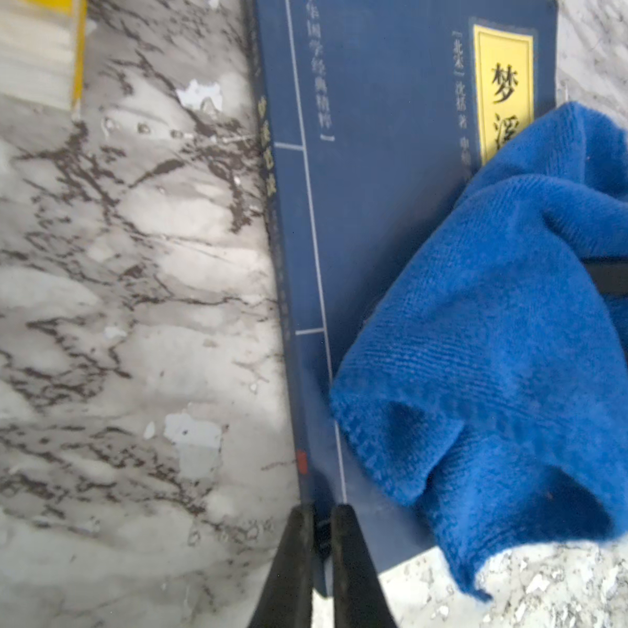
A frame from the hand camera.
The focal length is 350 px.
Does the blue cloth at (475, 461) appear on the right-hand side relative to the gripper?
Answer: yes
